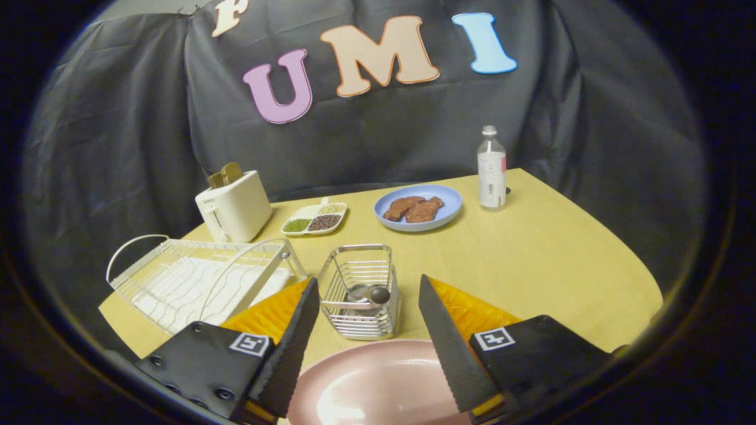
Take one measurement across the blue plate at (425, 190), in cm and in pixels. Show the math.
True size ≈ 20.2 cm
Edge pixels: (374, 208), (460, 208)
Apparent size = 460 − 374 = 86 px
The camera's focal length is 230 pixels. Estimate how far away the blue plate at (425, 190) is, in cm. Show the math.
Depth = focal length × true size ÷ apparent size = 230 × 20.2 ÷ 86 = 54.0 cm
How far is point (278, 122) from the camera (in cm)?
81.5
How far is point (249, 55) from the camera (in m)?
0.71
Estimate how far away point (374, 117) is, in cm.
75.4
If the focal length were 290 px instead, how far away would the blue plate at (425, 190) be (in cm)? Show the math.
Depth = focal length × true size ÷ apparent size = 290 × 20.2 ÷ 86 = 68.1 cm
